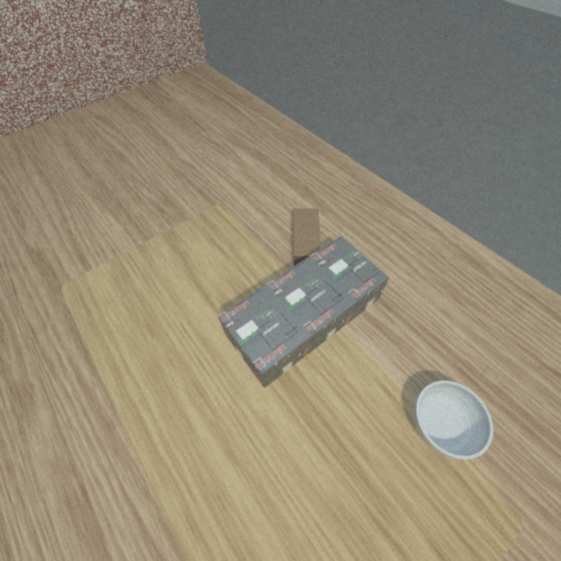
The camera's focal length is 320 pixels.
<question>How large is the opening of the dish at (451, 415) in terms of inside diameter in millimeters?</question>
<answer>84 mm</answer>
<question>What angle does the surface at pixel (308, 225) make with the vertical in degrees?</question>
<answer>90°</answer>
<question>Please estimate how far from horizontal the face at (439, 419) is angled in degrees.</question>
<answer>0°</answer>
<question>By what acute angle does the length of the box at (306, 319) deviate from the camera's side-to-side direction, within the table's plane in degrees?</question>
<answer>38°</answer>
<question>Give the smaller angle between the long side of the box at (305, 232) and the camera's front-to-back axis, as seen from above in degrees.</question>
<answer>2°</answer>
